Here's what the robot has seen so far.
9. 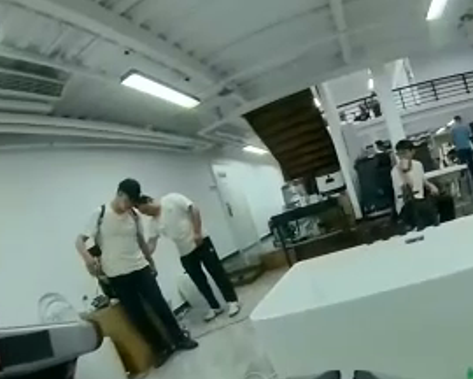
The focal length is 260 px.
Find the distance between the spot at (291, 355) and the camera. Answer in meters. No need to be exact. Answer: The spot at (291, 355) sits 0.9 meters from the camera.
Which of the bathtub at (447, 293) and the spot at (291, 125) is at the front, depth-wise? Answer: In the depth comparison of the bathtub at (447, 293) and the spot at (291, 125), the closer one is the bathtub at (447, 293).
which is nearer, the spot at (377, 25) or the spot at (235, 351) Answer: Of the spot at (377, 25) and the spot at (235, 351), the one in front from the camera's view is the spot at (235, 351).
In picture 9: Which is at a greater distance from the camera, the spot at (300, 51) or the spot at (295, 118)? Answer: Ranking the spot at (300, 51) and the spot at (295, 118) by depth, the farther comes out as the spot at (295, 118).
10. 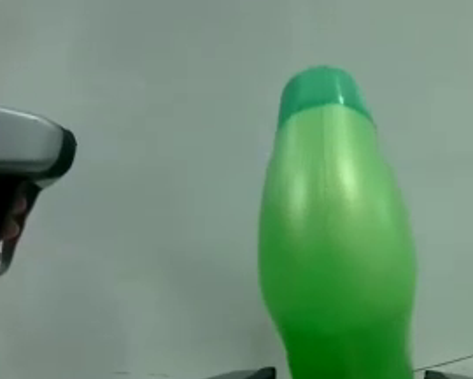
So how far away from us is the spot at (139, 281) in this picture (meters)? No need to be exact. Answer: The z-distance from the camera to the spot at (139, 281) is 0.3 meters.
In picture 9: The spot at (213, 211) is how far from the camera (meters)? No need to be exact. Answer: The spot at (213, 211) sits 5.7 meters from the camera.
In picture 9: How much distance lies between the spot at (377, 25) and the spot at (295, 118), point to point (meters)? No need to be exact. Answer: The spot at (377, 25) and the spot at (295, 118) are 2.4 meters apart.
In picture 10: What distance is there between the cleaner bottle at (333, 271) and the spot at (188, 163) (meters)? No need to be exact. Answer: Straight-line distance, the cleaner bottle at (333, 271) to the spot at (188, 163): 0.2 meters.
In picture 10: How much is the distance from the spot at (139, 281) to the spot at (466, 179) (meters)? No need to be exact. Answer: The distance from the spot at (139, 281) to the spot at (466, 179) is 0.3 meters.
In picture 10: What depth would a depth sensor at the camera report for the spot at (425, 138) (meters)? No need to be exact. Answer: The spot at (425, 138) lies at roughly 0.2 meters from the camera.
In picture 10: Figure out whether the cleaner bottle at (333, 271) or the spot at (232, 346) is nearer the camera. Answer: Looking at the spot at (232, 346) and the cleaner bottle at (333, 271), the camera sits closer to the cleaner bottle at (333, 271).
